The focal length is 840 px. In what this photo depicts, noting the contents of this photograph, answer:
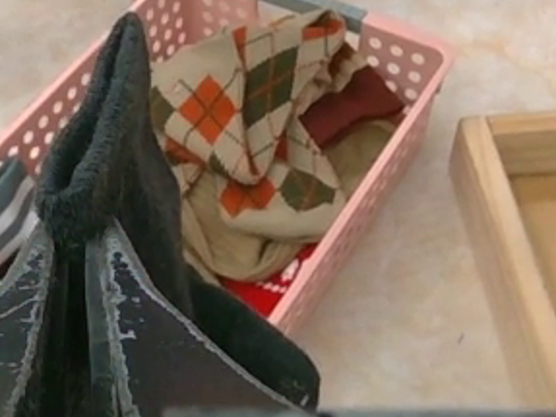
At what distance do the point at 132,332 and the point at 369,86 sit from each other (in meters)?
0.489

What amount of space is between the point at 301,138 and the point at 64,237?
16.45 inches

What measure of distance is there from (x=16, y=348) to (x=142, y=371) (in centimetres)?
1.5

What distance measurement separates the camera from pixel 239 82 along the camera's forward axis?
0.528 metres

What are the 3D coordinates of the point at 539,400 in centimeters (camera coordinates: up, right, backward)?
(-9.6, 12.9, -47.4)

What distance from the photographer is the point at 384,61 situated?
574 millimetres

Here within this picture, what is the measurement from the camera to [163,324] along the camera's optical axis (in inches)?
3.82

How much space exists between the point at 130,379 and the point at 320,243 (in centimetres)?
38.3

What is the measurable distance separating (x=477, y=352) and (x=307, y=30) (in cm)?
21.9

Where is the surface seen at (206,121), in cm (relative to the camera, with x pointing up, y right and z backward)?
(5.3, -4.5, -51.3)

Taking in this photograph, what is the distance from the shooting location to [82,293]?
4.33 inches

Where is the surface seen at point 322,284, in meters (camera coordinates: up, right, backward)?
(-0.043, 0.023, -0.512)

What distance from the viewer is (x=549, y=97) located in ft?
2.083

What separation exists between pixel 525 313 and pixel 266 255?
141 mm

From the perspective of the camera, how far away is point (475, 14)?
26.98 inches

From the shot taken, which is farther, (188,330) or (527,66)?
(527,66)

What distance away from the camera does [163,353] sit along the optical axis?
8.8cm

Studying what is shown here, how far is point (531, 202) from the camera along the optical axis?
576mm

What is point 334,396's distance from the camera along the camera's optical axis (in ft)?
1.648
